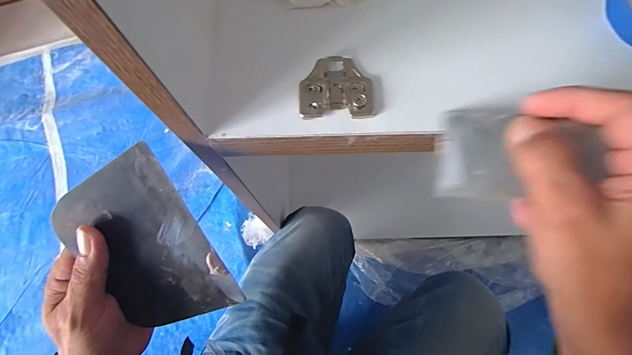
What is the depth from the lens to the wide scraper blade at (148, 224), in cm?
25.9
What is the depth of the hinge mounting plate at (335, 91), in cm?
24.7
